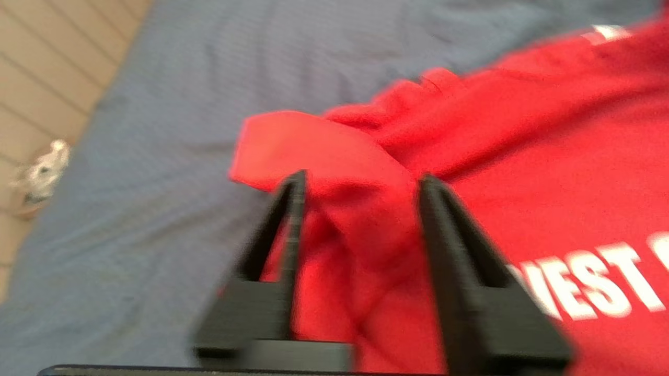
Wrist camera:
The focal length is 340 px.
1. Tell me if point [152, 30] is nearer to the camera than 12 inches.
No
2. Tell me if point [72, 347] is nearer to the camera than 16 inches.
Yes
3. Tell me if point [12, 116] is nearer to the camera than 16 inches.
No
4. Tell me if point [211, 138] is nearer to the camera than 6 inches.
No
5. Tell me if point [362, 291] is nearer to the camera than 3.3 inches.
No
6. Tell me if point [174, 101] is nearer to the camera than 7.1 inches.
No
